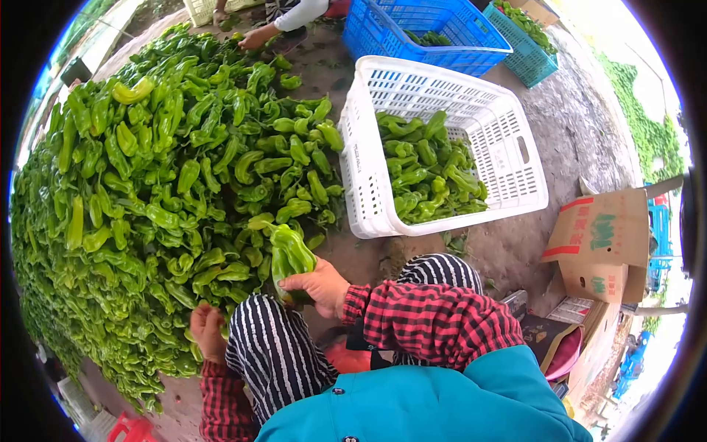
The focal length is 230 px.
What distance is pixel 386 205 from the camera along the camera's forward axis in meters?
0.394

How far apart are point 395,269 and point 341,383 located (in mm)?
465

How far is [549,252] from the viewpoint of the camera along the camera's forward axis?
0.863m

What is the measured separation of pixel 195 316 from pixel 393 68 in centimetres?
71.8

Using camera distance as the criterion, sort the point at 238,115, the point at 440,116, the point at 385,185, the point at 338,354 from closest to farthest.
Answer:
the point at 385,185
the point at 238,115
the point at 338,354
the point at 440,116

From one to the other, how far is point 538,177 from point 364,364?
0.783 m

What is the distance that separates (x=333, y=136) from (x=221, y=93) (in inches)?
15.33

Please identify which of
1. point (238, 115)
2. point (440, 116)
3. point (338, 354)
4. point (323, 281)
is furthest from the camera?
point (440, 116)

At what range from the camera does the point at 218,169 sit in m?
0.536

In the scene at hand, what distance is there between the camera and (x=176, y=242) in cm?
50.1

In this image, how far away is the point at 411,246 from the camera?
755 millimetres

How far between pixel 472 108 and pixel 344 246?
676mm

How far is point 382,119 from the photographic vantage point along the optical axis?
0.685 meters

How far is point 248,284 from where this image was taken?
63.4cm

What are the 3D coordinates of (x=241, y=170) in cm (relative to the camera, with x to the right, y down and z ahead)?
(-32.7, -15.3, 59.1)

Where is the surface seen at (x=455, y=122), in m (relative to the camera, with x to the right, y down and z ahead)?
(0.409, -0.403, 0.779)

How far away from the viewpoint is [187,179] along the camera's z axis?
1.553 feet

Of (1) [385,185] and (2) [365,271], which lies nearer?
(1) [385,185]

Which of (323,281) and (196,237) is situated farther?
(196,237)

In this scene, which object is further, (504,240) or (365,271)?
(504,240)

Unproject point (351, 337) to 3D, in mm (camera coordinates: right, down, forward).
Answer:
(-3, 176, 316)

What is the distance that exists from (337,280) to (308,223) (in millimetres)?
400

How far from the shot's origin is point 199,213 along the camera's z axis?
20.59 inches
